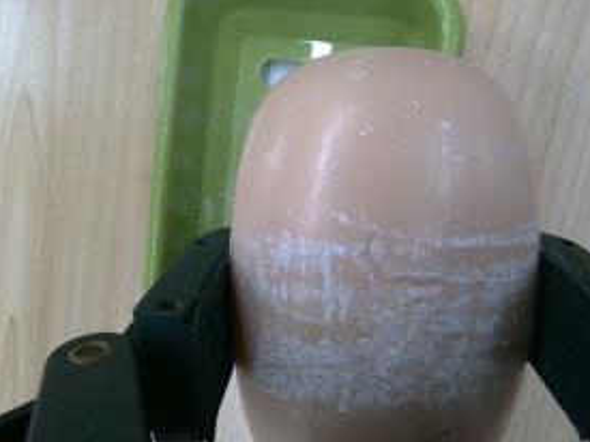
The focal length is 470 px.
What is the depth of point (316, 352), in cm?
6.9
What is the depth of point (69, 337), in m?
0.201
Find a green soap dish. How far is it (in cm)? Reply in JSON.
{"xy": [241, 39], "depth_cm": 16.1}
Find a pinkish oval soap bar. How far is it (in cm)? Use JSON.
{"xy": [385, 245], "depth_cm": 6.5}
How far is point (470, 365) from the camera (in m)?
0.071
